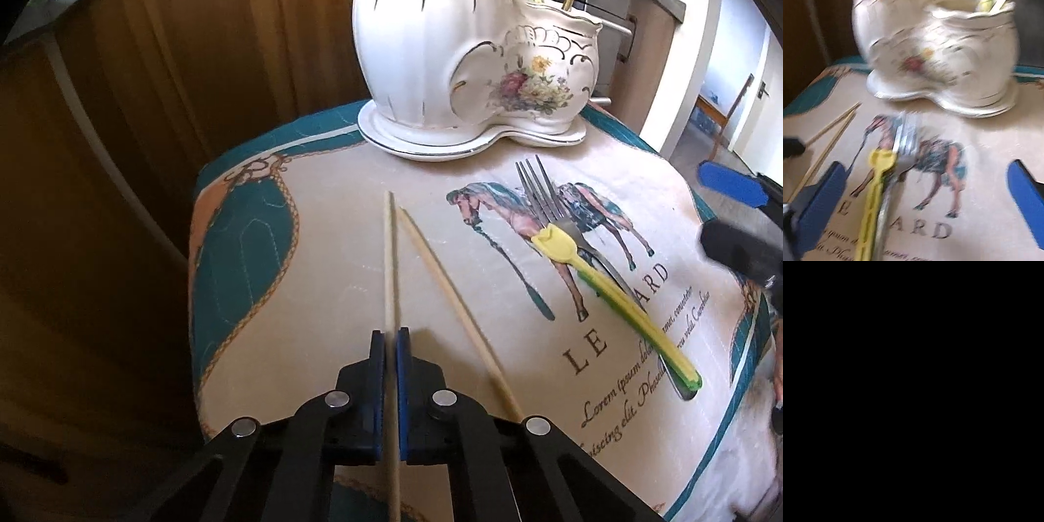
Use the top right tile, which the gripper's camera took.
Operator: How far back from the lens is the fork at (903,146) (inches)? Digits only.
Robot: 8.6
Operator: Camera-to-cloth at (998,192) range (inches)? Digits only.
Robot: 6.5
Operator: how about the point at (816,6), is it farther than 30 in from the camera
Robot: Nope
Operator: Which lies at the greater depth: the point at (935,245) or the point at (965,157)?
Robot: point at (965,157)
